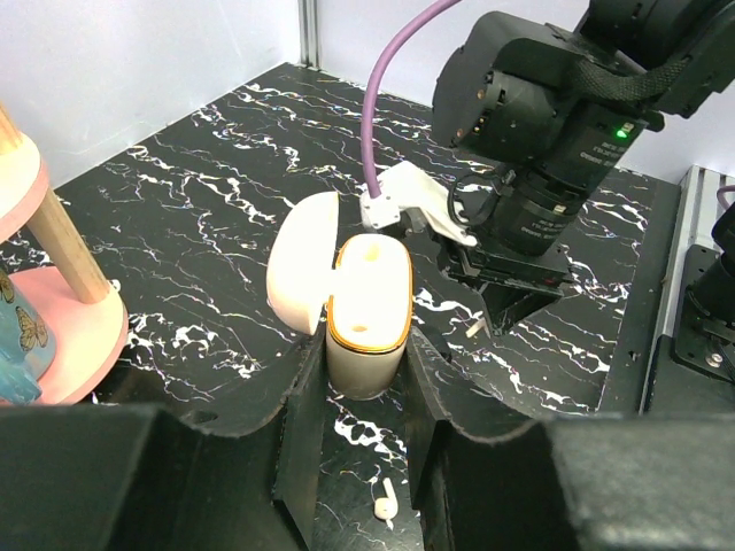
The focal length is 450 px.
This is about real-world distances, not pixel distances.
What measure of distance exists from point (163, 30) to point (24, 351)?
0.503 meters

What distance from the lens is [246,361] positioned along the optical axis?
17.17 inches

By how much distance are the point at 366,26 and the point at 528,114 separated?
721 mm

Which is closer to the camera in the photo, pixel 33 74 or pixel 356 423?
pixel 356 423

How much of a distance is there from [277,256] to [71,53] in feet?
2.020

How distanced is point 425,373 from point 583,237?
55.7cm

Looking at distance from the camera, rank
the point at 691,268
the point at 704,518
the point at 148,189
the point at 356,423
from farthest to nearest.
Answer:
the point at 148,189, the point at 691,268, the point at 356,423, the point at 704,518

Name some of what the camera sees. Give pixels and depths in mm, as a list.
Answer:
- table [230,207]: 586 mm

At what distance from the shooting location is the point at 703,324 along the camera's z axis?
0.479 m

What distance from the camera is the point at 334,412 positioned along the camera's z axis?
40.6cm

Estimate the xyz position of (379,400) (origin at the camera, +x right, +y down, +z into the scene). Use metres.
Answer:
(0.010, 0.112, 0.416)

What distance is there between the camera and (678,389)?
0.434m

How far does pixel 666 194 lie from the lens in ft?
2.186

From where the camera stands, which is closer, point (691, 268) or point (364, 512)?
point (364, 512)

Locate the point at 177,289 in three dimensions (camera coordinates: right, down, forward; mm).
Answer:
(-211, 11, 491)

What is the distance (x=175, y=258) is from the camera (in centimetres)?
52.0

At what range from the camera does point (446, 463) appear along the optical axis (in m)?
0.061

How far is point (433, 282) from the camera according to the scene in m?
0.515
